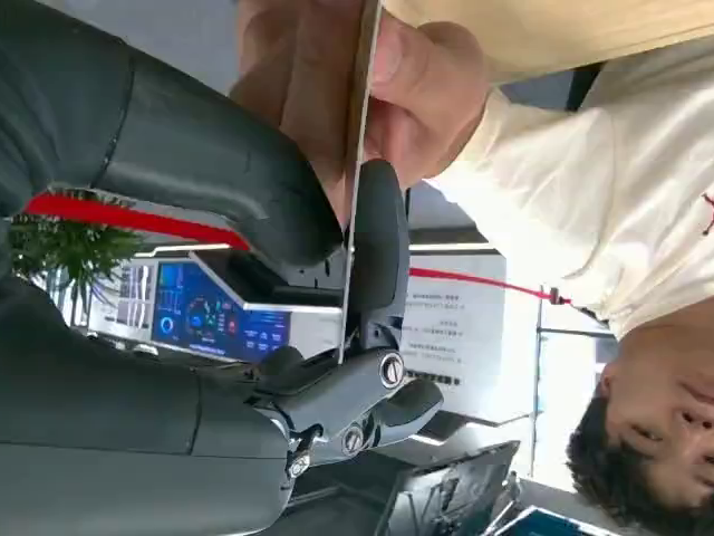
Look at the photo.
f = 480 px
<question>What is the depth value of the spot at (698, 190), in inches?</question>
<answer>Maybe 18.8in.</answer>
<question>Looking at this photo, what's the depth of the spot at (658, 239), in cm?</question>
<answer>Depth: 48.9cm.</answer>
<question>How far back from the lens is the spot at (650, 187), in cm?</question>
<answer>It's about 47.6cm away.</answer>
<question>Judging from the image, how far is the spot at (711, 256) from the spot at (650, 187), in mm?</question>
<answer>They're about 98mm apart.</answer>
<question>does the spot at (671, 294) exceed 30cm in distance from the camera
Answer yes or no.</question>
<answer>Yes</answer>
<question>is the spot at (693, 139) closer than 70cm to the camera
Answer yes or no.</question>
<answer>Yes</answer>
